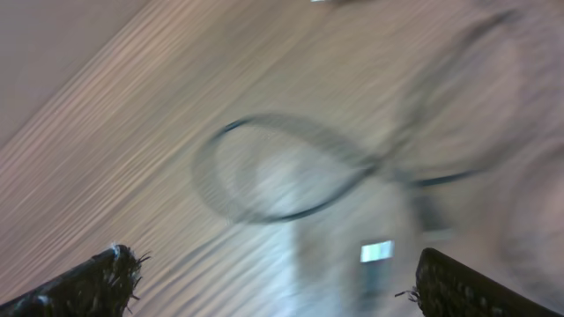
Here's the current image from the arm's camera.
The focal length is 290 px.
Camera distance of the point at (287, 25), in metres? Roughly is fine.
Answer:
0.27 m
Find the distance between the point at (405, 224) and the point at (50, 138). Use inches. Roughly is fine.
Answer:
15 in
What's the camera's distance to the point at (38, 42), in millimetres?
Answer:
287 mm
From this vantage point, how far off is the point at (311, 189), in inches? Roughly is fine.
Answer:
9 in
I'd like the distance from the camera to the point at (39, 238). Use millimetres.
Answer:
294 mm
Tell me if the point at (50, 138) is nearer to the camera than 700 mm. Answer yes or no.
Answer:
yes
